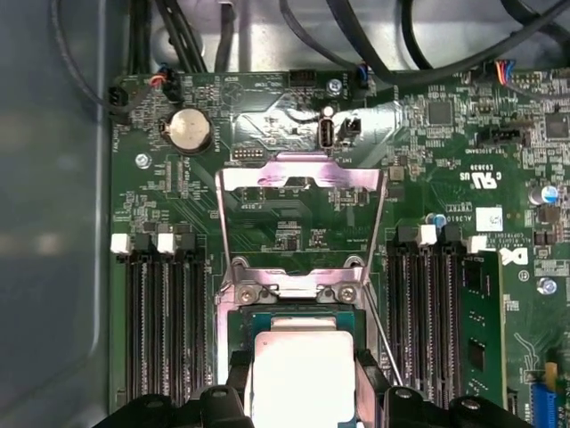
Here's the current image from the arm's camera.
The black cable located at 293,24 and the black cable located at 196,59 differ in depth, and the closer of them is the black cable located at 293,24.
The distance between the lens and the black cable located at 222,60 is 19 cm.
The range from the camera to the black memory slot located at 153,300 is 17 cm.
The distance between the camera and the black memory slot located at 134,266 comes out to 17 cm.
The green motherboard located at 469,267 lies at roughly 16 cm from the camera.
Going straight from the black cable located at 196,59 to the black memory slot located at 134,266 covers 11 cm.
